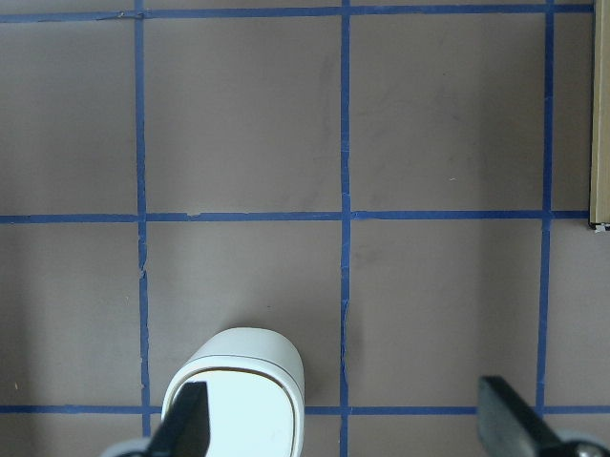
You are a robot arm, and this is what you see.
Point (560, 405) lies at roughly 53.3 centimeters from the camera.
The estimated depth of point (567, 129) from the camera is 50.8 centimeters.
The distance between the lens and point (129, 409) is 55.1 centimeters.
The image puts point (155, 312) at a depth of 54.0 centimeters.
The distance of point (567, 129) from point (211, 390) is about 48.3 centimeters.
